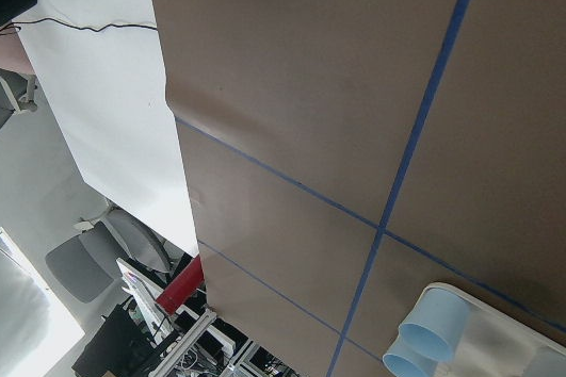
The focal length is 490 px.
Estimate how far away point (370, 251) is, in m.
0.757
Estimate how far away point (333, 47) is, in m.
0.542
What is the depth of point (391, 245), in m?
0.712
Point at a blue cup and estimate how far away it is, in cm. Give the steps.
Location: (432, 329)
Endpoints: (421, 354), (447, 290)
Size in pixels = sqrt((447 - 421)^2 + (354 - 290)^2) = 69 px
Actual size ≈ 9.7 cm
Depth = focal length * actual size / size in pixels = 490 * 9.7 / 69 = 68.9 cm
